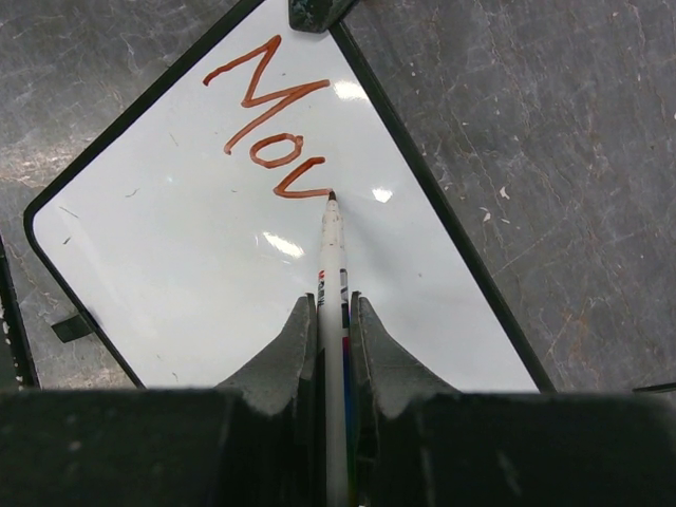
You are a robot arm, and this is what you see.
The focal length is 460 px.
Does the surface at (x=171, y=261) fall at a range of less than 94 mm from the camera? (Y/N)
N.
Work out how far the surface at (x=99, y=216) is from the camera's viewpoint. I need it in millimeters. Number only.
234
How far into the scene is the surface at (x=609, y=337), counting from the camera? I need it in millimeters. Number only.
398
